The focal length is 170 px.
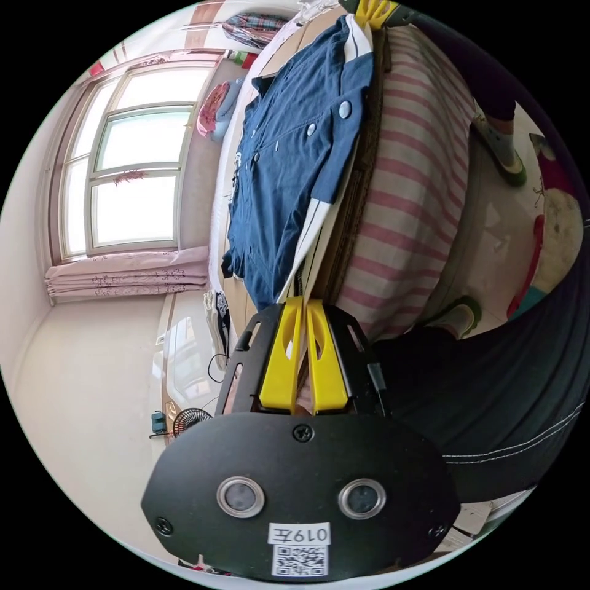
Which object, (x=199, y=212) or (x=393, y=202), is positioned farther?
(x=199, y=212)

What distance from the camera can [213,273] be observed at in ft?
6.14

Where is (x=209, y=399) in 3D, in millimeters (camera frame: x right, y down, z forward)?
(-765, 856, 1233)

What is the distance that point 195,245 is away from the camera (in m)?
2.62

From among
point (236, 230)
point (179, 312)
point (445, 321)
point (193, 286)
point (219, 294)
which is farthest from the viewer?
point (193, 286)

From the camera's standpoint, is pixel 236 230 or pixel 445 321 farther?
pixel 236 230

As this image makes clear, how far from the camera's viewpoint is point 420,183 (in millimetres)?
165

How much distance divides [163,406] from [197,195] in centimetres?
290.6

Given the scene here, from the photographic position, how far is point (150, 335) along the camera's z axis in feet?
5.69

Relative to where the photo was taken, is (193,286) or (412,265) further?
(193,286)

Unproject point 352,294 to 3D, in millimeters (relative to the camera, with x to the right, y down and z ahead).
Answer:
(79, -7, 244)

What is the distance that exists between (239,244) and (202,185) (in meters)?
2.61

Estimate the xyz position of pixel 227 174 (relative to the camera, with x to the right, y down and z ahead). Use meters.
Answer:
(-0.528, -0.929, 1.029)

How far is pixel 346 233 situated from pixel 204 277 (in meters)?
3.05

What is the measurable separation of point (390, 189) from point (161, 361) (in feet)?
7.14

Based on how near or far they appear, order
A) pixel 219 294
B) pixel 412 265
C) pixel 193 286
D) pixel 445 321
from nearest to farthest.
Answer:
pixel 412 265, pixel 445 321, pixel 219 294, pixel 193 286

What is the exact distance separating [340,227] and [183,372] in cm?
186.9

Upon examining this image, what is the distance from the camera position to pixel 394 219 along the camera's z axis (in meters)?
0.19

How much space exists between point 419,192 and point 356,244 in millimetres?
119

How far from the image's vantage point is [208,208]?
240.7 centimetres

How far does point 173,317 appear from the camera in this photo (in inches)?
81.82

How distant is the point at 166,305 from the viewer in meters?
2.28

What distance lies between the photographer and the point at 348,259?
0.737ft
